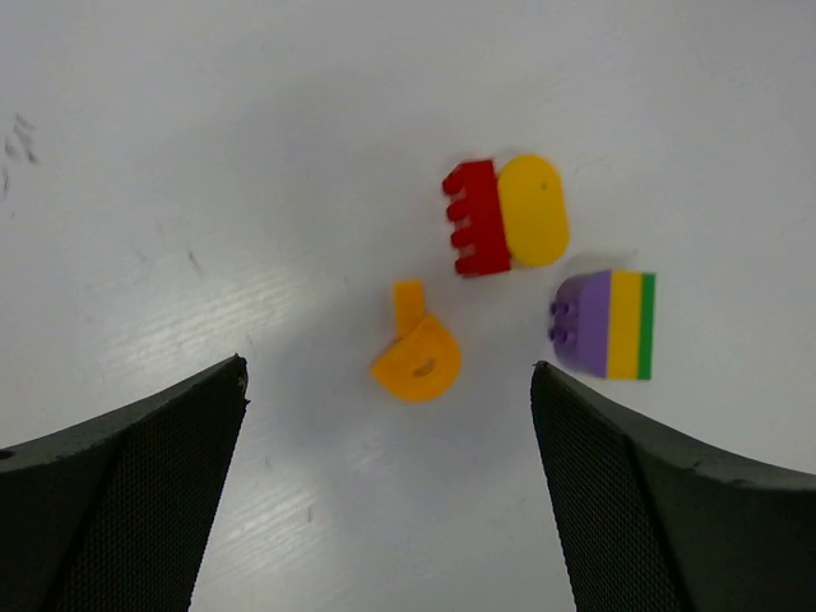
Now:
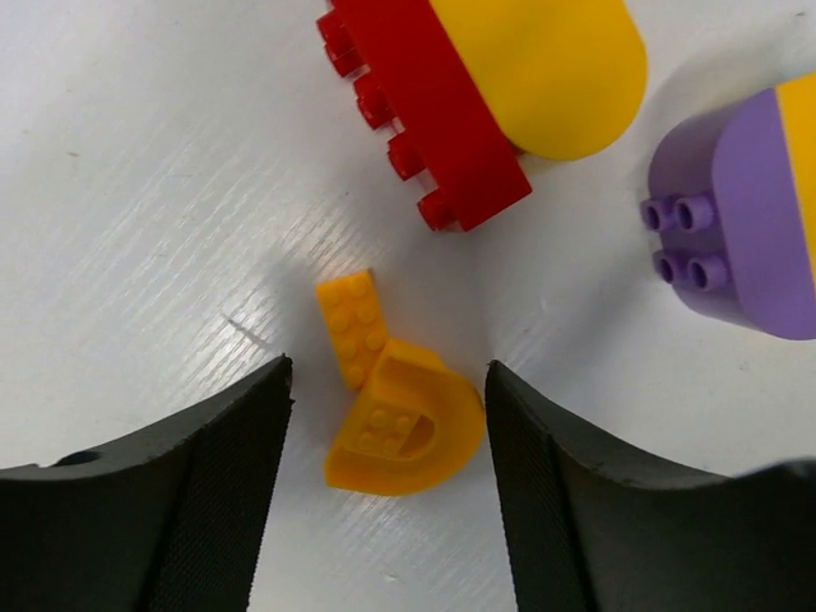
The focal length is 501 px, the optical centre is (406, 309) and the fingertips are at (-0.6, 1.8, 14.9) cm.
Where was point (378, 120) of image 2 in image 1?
[453, 218]
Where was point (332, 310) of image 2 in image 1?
[400, 295]
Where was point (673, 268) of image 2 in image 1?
[555, 333]
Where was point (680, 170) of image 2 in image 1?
[569, 293]
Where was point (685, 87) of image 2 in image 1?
[581, 261]
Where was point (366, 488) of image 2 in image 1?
[387, 385]
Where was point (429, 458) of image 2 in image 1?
[427, 381]
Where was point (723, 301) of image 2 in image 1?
[570, 350]
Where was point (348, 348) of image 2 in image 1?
[404, 315]
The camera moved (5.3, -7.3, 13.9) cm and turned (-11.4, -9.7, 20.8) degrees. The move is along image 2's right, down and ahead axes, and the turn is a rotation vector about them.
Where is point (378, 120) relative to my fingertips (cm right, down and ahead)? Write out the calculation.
Match in image 1: (453, 218)
Lens distortion: small
With the camera's turn undone = (453, 218) rotated by (11.4, 9.7, -20.8) degrees = (487, 80)
Disparity in x = 487 − 378 = 109 px
Pixels from centre = 487 − 406 = 81 px
Depth = (focal length × move right − pixels from centre × move ahead) ÷ disparity = (501 × 5.3 − 81 × 13.9) ÷ 109 = (2655.3 − 1125.9) ÷ 109 = 1529.4 ÷ 109 = 14.0 cm
Right of the camera = (x − centre x) × depth ÷ focal length = (378 − 406) × 14.0 ÷ 501 = -0.8 cm
Down from the camera = (y − centre y) × depth ÷ focal length = (120 − 309) × 14.0 ÷ 501 = -5.3 cm
Offset = (right, down, depth) − fingertips = (-0.8, -5.3, 14.0) − (-0.6, 1.8, 14.9) = (-0.2, -7.1, -0.9) cm
Is that point where the fingertips would close? no
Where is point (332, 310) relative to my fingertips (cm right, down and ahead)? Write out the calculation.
Match in image 1: (400, 295)
Lens distortion: small
With the camera's turn undone = (400, 295) rotated by (11.4, 9.7, -20.8) degrees = (462, 182)
Disparity in x = 462 − 332 = 130 px
Pixels from centre = 462 − 406 = 56 px
Depth = (focal length × move right − pixels from centre × move ahead) ÷ disparity = (501 × 5.3 − 56 × 13.9) ÷ 130 = (2655.3 − 778.4) ÷ 130 = 1876.9 ÷ 130 = 14.4 cm
Right of the camera = (x − centre x) × depth ÷ focal length = (332 − 406) × 14.4 ÷ 501 = -2.1 cm
Down from the camera = (y − centre y) × depth ÷ focal length = (310 − 309) × 14.4 ÷ 501 = 0.0 cm
Offset = (right, down, depth) − fingertips = (-2.1, 0.0, 14.4) − (-0.6, 1.8, 14.9) = (-1.5, -1.8, -0.5) cm
Is that point where the fingertips would close? maybe
